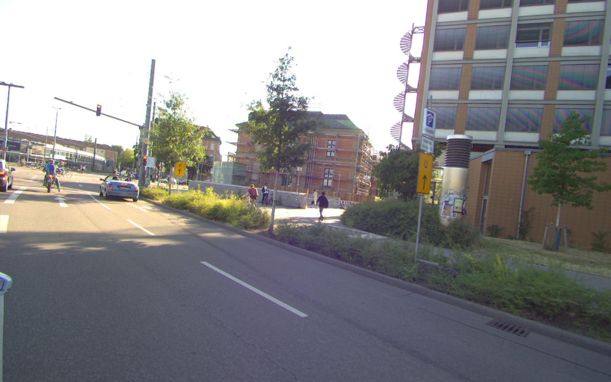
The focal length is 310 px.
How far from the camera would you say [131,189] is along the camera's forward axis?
17929mm

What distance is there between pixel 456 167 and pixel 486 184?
9.74 meters

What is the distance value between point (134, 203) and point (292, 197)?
13.1 m

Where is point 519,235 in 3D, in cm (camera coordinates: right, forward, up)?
(1174, 1732, -192)

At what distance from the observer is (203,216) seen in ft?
45.2

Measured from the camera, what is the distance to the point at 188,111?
65.0ft

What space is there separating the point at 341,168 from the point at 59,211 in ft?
123

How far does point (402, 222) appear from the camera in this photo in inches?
521

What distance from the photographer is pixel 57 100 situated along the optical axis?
22030mm

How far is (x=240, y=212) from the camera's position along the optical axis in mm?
13495

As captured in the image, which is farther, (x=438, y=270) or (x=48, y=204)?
(x=48, y=204)

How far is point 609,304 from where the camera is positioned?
15.9ft

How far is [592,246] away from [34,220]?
76.6 ft

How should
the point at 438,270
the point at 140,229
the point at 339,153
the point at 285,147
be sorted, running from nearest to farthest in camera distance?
the point at 438,270, the point at 140,229, the point at 285,147, the point at 339,153

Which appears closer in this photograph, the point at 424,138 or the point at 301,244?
the point at 424,138

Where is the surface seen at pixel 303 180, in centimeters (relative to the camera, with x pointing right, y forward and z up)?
(-56, 4665, 270)

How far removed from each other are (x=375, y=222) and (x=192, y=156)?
40.4 feet

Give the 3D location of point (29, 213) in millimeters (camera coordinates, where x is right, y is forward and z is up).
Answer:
(-8342, 9434, -392)

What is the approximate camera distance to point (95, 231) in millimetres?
8111

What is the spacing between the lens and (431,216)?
516 inches

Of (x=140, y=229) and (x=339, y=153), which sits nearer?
(x=140, y=229)

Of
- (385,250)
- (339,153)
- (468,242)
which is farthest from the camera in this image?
(339,153)

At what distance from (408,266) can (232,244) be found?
15.2ft
